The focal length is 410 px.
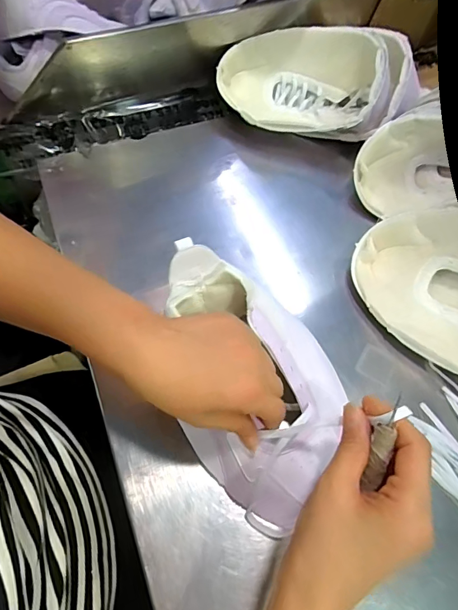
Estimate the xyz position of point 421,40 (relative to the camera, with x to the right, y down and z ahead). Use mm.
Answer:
(325, -447, 691)

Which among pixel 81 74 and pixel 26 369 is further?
pixel 26 369

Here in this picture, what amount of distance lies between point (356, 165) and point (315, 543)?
16.92 inches

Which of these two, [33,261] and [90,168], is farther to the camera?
[90,168]

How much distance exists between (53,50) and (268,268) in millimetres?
376

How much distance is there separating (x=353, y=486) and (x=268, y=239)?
308 mm

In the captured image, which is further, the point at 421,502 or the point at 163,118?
the point at 163,118

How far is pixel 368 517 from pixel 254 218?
14.06 inches

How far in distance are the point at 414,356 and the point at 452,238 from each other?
129mm

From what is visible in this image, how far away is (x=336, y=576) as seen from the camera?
0.721 feet

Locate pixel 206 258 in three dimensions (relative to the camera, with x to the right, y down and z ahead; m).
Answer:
(-0.021, -0.043, 0.379)

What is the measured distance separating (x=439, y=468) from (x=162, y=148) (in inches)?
19.36

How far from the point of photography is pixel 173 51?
544mm

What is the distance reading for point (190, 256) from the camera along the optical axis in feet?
1.23

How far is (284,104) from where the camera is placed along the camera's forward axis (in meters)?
0.58

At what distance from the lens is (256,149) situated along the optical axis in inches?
22.54

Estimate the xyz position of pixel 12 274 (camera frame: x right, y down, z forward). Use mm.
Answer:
(-146, -21, 276)

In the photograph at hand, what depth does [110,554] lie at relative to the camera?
385 millimetres

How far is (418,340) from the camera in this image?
1.327 ft

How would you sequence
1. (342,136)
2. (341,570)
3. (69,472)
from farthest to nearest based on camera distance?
1. (342,136)
2. (69,472)
3. (341,570)

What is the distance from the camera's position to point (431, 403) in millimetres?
391

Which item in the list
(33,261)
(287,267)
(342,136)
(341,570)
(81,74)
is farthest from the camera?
(342,136)

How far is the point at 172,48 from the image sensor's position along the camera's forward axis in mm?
540
